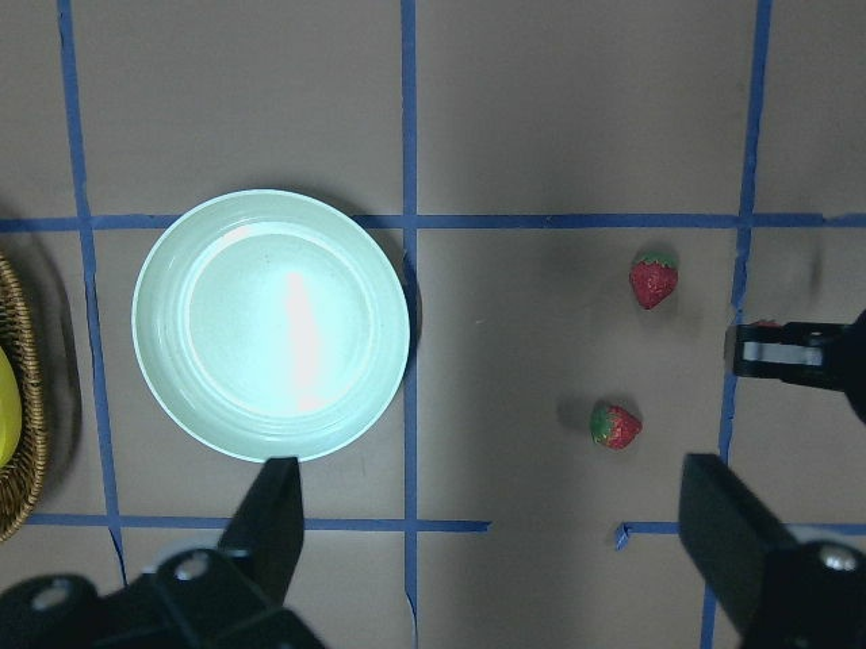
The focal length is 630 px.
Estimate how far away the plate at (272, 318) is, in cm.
45.1
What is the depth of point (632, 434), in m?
0.457
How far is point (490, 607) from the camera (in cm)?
51.2
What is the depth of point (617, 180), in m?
0.446
